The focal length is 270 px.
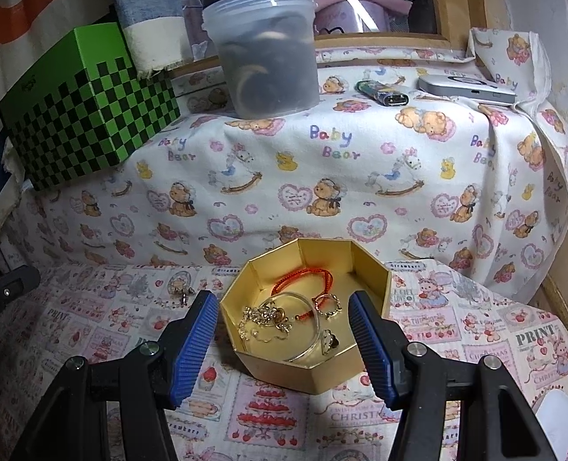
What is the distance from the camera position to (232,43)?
0.17 meters

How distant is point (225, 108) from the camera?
0.27 meters

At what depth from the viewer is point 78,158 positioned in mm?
199

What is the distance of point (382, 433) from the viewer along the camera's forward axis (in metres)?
0.13

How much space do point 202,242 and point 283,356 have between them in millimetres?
144

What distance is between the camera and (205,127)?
210mm

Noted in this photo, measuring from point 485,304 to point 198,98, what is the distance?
15.05 inches

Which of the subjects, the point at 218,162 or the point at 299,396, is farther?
the point at 218,162

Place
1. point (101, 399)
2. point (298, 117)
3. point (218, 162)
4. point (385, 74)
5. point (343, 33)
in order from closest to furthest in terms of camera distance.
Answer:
1. point (101, 399)
2. point (298, 117)
3. point (218, 162)
4. point (385, 74)
5. point (343, 33)

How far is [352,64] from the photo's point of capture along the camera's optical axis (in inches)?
9.67

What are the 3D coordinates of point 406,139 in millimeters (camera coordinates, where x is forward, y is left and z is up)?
(177, -90, 66)

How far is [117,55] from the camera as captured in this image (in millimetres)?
175

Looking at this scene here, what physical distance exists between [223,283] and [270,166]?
12.7cm

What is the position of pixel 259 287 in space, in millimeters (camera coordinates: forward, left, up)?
(247, 23, -53)

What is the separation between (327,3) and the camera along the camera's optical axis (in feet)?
0.87

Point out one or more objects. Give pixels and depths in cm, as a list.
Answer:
- gold octagonal box (305, 378): 14.6 cm

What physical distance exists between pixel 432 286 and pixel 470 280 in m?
0.05

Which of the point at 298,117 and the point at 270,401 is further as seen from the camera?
the point at 298,117
